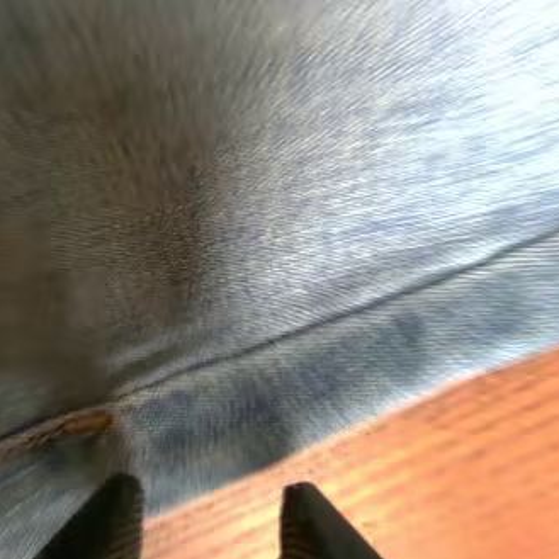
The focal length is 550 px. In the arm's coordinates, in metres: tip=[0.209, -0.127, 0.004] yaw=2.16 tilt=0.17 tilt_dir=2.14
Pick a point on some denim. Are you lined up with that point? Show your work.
Denim: at (95, 237)
Going straight down, the gripper lands at: (196, 436)
Error right in the image ≈ -0.017 m
Error up in the image ≈ 0.043 m
Image right, in the arm's axes = (cos(yaw), sin(yaw)) = (cos(2.16), sin(2.16)) = (-0.556, 0.831)
Image up, in the arm's axes = (-sin(yaw), cos(yaw)) = (-0.831, -0.556)
Move = error right × image right + error up × image up = -0.017 × (-0.556, 0.831) + 0.043 × (-0.831, -0.556) = (-0.026, -0.038) m
Target = tip + move = (0.209, -0.127) + (-0.026, -0.038) = (0.183, -0.165) m
Distance to move = √((-0.026)² + (-0.038)²) = 0.046 m
Lined up (within 0.02 m)? 0.046 ≥ 0.02, so no
